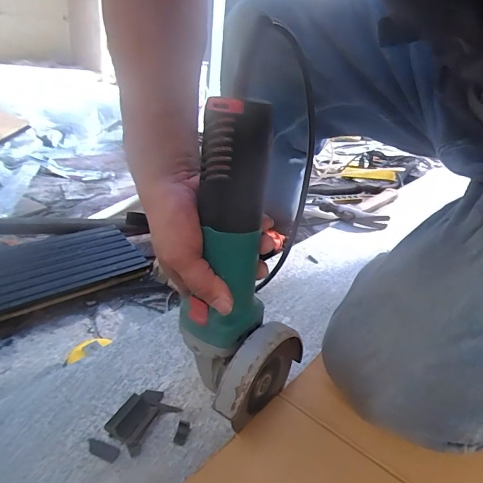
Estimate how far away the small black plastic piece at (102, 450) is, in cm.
33.5
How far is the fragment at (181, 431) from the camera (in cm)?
35.3
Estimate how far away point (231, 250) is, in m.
0.284
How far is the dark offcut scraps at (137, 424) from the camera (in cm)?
35.9
